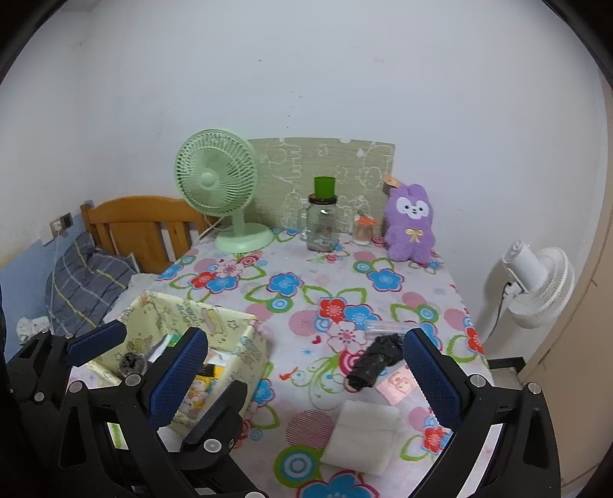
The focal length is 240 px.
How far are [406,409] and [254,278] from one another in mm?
399

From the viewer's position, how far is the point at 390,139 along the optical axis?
561 mm

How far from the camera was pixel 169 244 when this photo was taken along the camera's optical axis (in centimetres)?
88.0

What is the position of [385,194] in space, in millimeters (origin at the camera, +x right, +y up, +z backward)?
(238, 199, -645)

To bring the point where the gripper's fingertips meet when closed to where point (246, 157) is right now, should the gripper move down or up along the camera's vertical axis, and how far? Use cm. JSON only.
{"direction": "up", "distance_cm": 26.3}

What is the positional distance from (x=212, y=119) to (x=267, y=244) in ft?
1.481

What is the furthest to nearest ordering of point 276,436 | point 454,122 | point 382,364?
point 454,122
point 382,364
point 276,436

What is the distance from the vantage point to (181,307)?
296 mm

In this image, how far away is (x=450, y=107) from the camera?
463mm

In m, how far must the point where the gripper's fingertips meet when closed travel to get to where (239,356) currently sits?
0.135

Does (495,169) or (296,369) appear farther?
(495,169)

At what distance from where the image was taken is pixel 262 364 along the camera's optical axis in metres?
0.296

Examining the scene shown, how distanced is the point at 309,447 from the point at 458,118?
80.7 cm

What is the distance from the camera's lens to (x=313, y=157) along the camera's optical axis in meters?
0.634

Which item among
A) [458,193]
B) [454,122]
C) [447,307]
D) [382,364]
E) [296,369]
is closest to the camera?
[382,364]

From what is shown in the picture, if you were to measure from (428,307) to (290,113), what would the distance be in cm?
60.8

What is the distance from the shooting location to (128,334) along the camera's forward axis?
262 mm

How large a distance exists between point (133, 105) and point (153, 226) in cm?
53.6

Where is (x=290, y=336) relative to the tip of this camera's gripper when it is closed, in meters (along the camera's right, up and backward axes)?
(-0.024, -0.084, -0.242)

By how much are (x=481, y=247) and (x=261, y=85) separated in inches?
34.49

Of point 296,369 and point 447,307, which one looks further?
point 447,307

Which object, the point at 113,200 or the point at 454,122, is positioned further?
the point at 113,200

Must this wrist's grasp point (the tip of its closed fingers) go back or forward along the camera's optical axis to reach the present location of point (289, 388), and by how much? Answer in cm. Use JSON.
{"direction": "forward", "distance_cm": 15.9}

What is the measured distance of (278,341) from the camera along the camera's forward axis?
0.363 metres

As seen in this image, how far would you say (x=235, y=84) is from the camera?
21.47 inches

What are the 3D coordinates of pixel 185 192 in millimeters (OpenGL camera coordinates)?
(-299, 175, -521)

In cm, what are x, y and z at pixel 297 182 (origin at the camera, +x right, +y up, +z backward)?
(-2.2, 24.0, -68.2)
